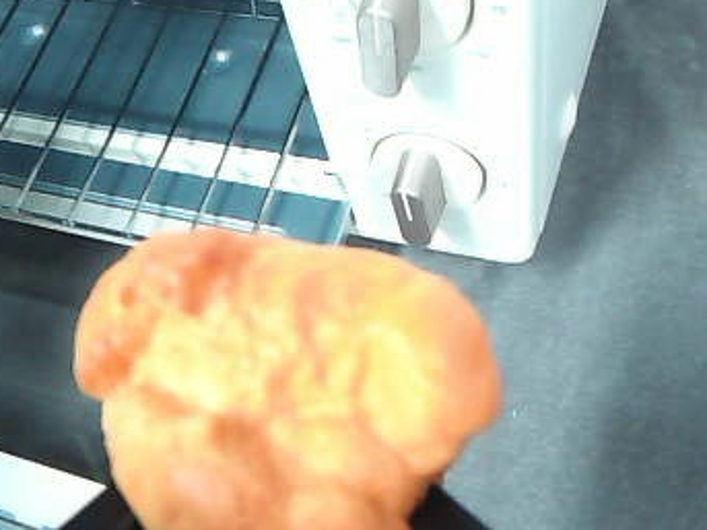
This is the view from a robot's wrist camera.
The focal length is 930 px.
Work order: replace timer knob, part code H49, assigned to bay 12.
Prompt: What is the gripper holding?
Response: It is holding a lumpy, golden-orange item that looks like bread.

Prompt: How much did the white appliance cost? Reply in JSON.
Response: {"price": null, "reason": "The photo can't show what the appliance cost."}

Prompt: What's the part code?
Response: Part code H49

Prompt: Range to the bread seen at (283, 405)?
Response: 9.8 centimetres.

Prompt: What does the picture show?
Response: A lumpy, golden-orange item that looks like bread is held in front of an open white toaster oven with a wire rack and grey knobs, on a dark grey surface.

